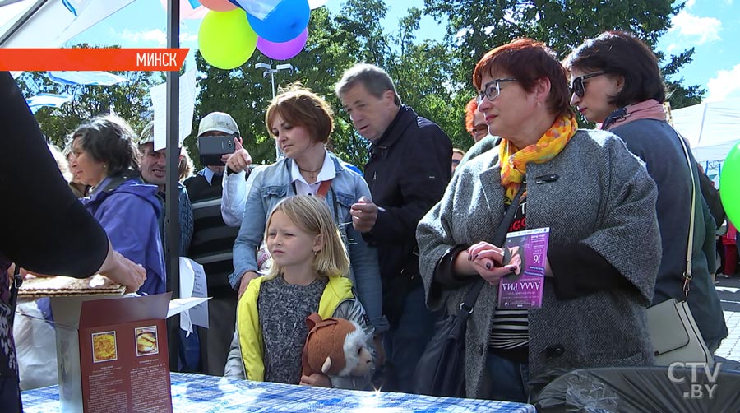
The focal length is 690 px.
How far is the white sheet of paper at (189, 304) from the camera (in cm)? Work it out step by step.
Edges: (167, 313), (209, 297)
True size: about 9.5 cm
Size in pixels = sqrt((209 - 167)^2 + (313 - 297)^2) = 45 px
Distance = focal length * true size / size in pixels = 690 * 9.5 / 45 = 145.7 cm
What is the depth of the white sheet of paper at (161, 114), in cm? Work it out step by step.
Edges: (195, 67), (154, 150)
True size: about 39.6 cm
Size in pixels = sqrt((195 - 154)^2 + (150 - 67)^2) = 93 px
Distance = focal length * true size / size in pixels = 690 * 39.6 / 93 = 293.8 cm
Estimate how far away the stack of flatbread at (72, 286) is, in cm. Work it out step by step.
Edges: (17, 291), (124, 287)
True size: about 19.2 cm
Size in pixels = sqrt((124 - 17)^2 + (291 - 287)^2) = 107 px
Distance = focal length * true size / size in pixels = 690 * 19.2 / 107 = 123.8 cm
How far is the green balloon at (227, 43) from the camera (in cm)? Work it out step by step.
Edges: (227, 11), (227, 69)
True size: about 28.7 cm
Size in pixels = 69 - 11 = 58 px
Distance = focal length * true size / size in pixels = 690 * 28.7 / 58 = 341.4 cm
